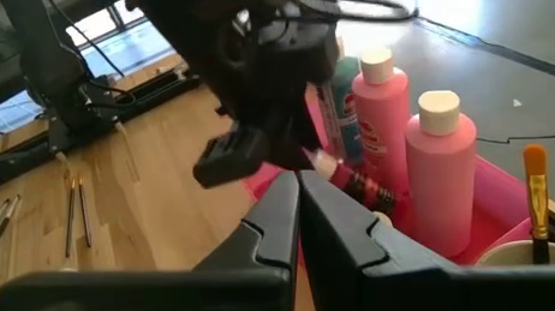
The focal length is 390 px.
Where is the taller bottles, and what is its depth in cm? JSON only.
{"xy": [440, 172], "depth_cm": 28.3}
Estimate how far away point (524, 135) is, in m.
1.48
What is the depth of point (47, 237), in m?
0.51
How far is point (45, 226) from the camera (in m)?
0.53
